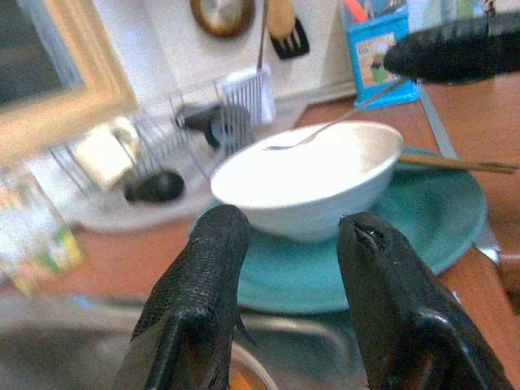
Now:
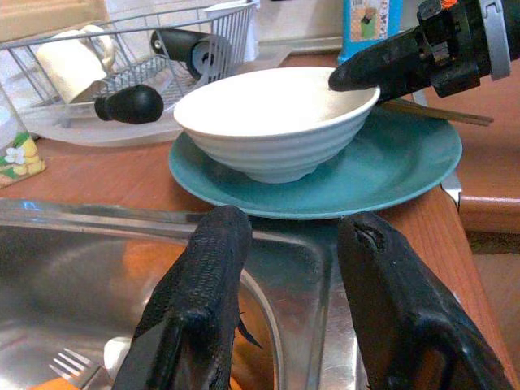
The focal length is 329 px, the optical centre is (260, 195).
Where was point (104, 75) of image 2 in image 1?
[131, 162]
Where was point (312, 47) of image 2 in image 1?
[327, 96]
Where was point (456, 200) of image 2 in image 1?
[494, 260]
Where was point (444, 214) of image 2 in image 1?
[481, 278]
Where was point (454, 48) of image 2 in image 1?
moved
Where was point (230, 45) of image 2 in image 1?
[246, 112]
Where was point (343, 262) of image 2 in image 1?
on the gripper
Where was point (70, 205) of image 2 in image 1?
[103, 298]
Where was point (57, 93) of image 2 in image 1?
[93, 184]
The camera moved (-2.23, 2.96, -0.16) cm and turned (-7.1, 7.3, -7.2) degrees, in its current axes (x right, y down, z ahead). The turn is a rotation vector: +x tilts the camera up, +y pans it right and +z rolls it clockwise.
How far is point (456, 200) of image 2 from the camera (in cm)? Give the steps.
In image 1: (494, 260)
Lens distortion: small
Without the rotation = (494, 260) rotated by (7.1, -7.3, 7.2) degrees = (426, 239)
Disparity in y = 239 − 200 = 39 px
Pixels from centre = 239 − 195 = 44 px
Depth = (focal length × move down − pixels from centre × move ahead) / disparity = (329 × 2.96 − 44 × (-0.16)) / 39 = (973.84 − (-7.04)) / 39 = 980.88 / 39 = 25.2 cm
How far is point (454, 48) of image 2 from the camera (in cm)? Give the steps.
In image 1: it moved, so can't triangulate
Depth ≈ 21.2 cm
